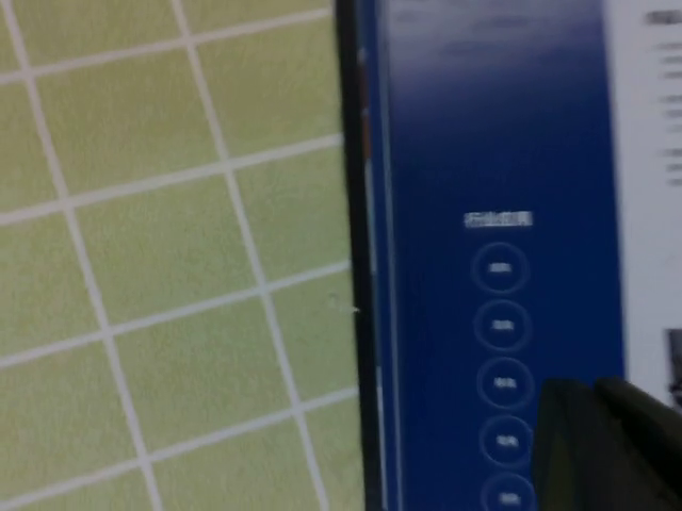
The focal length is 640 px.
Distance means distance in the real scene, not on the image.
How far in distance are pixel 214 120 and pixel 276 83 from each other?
26 mm

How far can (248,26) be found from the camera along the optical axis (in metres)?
0.231

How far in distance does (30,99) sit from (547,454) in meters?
0.192

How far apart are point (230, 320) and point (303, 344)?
0.090 ft

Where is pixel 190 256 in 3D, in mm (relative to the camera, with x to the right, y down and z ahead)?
(-52, -3, 226)

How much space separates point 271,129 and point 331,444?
4.60 inches

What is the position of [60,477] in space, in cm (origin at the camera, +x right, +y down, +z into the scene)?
(-9.2, 7.1, 21.5)

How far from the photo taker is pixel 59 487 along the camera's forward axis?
0.214 m

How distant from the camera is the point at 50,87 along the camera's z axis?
21.4 cm

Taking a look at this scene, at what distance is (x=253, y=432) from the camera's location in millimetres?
229

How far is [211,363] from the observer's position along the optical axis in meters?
0.227

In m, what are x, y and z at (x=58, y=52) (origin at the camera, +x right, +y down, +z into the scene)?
(-0.092, -0.070, 0.215)

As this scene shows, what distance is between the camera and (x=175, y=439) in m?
0.223

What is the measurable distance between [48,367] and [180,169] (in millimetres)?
80

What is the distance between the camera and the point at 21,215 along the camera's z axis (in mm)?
215

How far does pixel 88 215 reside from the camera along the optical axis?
0.720ft

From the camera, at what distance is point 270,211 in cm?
23.2

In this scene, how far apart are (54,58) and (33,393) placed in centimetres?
11.1
